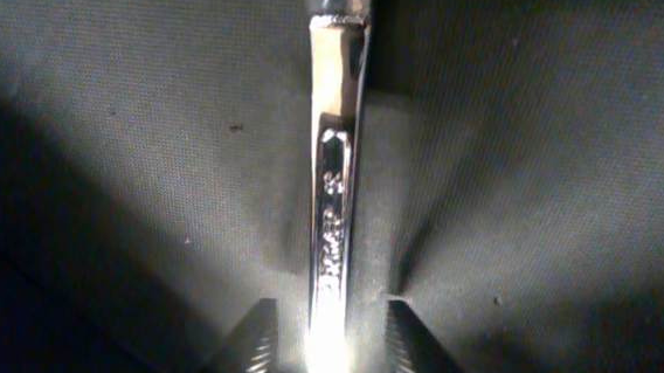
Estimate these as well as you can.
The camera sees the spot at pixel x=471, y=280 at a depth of 9.7 centimeters.
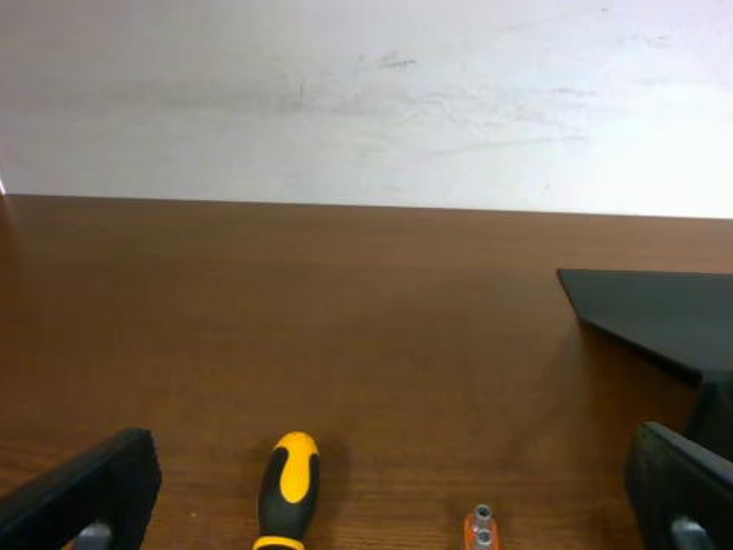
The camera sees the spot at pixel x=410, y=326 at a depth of 41.2 centimeters.
